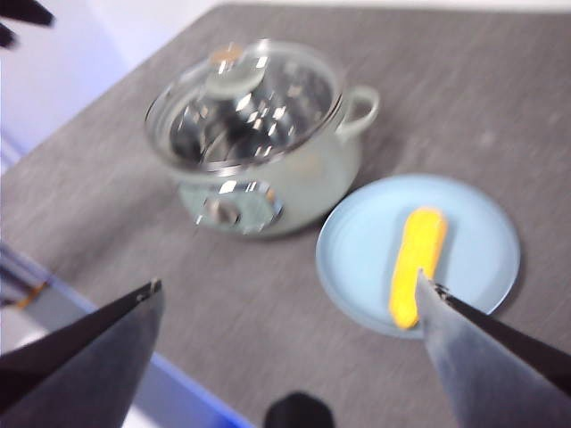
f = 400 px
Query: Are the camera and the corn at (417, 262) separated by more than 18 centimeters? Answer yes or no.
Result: yes
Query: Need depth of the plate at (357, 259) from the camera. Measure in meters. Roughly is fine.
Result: 0.45 meters
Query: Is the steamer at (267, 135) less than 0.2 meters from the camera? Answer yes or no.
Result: no
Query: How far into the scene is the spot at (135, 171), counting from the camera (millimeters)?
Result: 663 millimeters
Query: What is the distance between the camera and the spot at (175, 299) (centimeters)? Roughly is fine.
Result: 48 centimeters
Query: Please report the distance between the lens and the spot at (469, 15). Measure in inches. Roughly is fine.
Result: 27 inches
